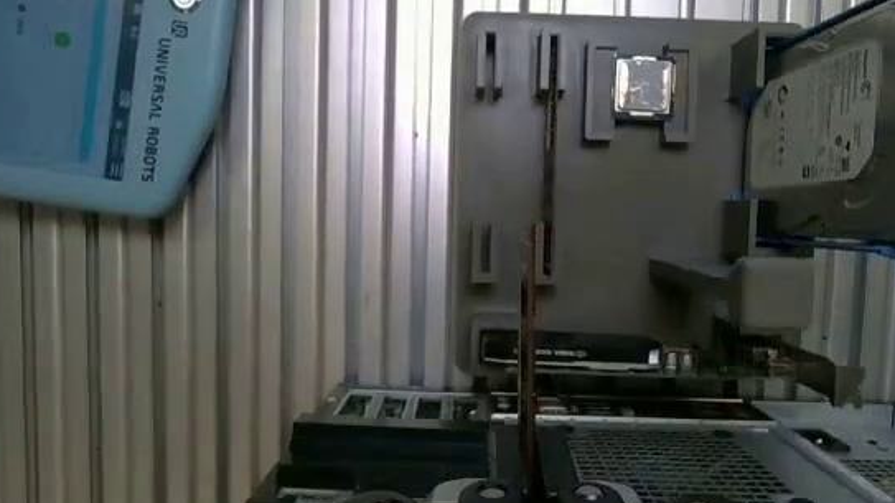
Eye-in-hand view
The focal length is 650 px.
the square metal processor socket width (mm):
36
